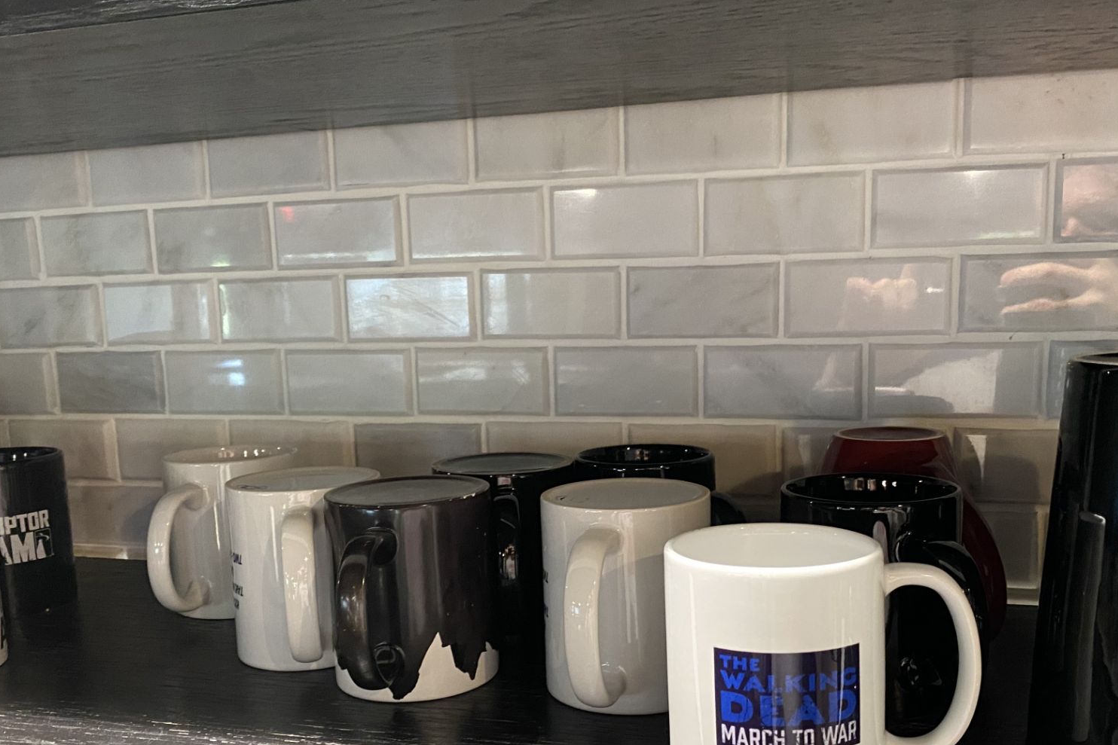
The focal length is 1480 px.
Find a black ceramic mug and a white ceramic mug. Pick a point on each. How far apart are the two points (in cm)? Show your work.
Black ceramic mug: at (908, 609), depth ≈ 60.0 cm
White ceramic mug: at (793, 674), depth ≈ 54.5 cm
Gap across the image ≈ 5.7 cm
Depth gap = 60.0 - 54.5 = 5.5 cm
Total distance = √(gap across the image² + depth gap²) = √(5.7² + 5.5²) = 7.9 cm
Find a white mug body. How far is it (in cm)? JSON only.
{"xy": [611, 587], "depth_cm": 63.3}
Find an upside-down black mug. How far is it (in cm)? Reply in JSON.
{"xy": [413, 586], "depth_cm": 65.5}
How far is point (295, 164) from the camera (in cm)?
89.7
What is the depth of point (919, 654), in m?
0.61
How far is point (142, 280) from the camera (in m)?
0.95
